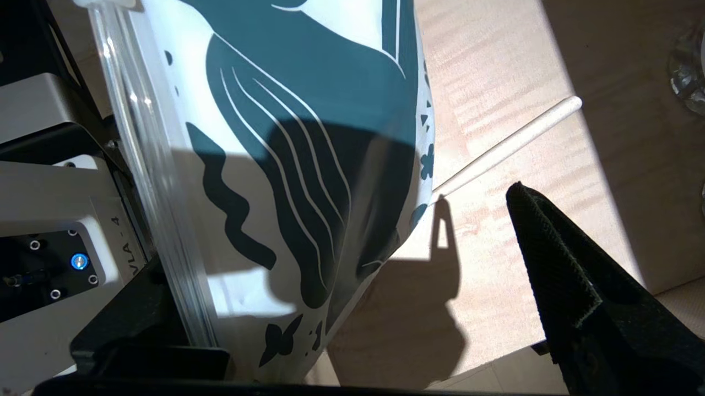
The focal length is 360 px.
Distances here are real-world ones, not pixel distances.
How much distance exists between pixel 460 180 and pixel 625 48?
13.8 cm

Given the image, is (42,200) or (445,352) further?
(42,200)

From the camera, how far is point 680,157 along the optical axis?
0.23 m

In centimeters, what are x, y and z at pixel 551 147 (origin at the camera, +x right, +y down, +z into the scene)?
(12.5, -3.2, 22.6)

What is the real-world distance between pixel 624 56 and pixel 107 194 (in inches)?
17.44

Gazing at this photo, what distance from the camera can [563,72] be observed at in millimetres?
226

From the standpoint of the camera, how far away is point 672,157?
0.751 feet

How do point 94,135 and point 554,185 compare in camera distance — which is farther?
point 94,135

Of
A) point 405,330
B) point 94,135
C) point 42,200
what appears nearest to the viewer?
point 405,330

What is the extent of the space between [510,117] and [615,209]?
0.09 metres

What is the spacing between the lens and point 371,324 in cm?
22.3

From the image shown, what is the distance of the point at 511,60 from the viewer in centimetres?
22.5

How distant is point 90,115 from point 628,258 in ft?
1.62

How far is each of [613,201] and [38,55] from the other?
1.664ft

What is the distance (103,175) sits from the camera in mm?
354

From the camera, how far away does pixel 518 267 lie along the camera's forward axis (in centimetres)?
22.6

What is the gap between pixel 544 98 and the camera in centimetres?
22.6

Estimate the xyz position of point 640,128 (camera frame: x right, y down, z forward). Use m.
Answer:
(0.183, -0.044, 0.228)

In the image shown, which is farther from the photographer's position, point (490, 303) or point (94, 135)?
point (94, 135)

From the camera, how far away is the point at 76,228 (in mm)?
308

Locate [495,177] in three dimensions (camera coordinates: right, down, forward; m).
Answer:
(0.088, -0.013, 0.225)

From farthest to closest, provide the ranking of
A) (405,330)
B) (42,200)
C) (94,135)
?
(94,135), (42,200), (405,330)

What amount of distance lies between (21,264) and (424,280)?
15.43 inches
